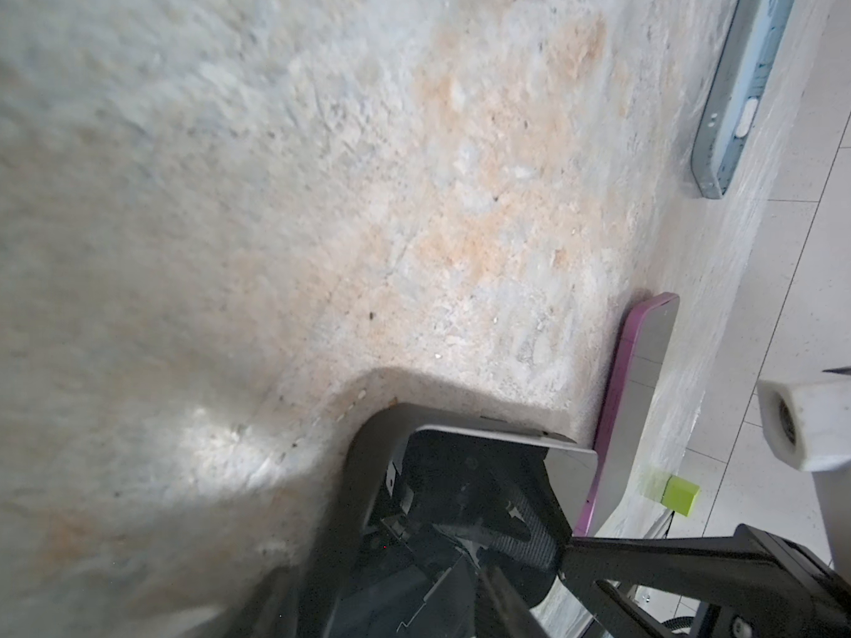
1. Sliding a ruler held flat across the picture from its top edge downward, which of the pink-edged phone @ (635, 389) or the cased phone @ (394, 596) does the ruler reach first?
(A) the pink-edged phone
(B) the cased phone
(A) the pink-edged phone
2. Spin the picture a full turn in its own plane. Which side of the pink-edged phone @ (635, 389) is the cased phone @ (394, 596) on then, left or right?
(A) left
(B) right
(A) left
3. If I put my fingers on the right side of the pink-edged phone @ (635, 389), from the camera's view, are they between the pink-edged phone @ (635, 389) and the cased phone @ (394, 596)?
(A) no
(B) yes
(A) no
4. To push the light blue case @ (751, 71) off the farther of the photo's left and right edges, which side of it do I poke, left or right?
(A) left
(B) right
(B) right
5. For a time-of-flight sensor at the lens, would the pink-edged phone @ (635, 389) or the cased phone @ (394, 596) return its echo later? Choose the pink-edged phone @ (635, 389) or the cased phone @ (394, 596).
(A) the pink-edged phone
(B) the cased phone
(A) the pink-edged phone
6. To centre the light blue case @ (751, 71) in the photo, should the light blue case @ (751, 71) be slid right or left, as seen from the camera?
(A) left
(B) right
(A) left
